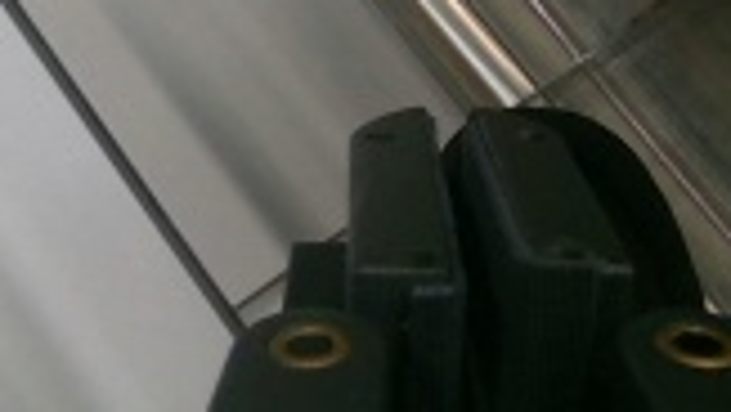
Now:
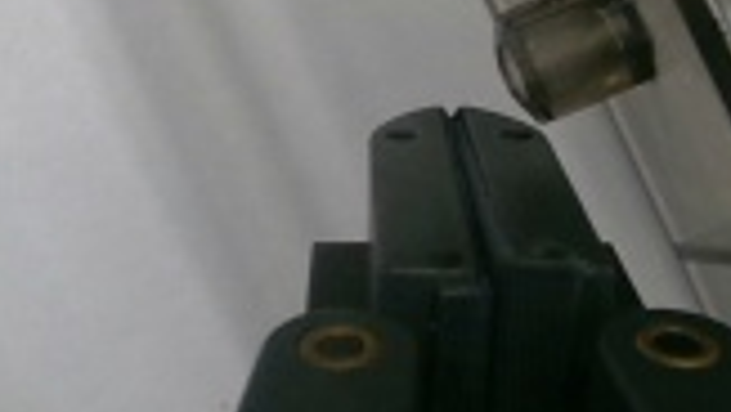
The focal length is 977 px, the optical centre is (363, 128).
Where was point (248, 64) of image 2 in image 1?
out of view
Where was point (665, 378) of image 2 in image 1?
on the gripper
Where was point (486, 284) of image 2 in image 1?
on the gripper
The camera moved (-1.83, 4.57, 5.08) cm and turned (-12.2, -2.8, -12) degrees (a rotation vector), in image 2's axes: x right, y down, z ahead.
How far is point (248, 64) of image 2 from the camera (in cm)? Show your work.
Match in image 1: out of view, so can't triangulate
Estimated depth: about 16.1 cm
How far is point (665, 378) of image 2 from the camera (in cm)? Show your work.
Match in image 1: it moves with the camera, so can't triangulate
Estimated depth: about 6.8 cm
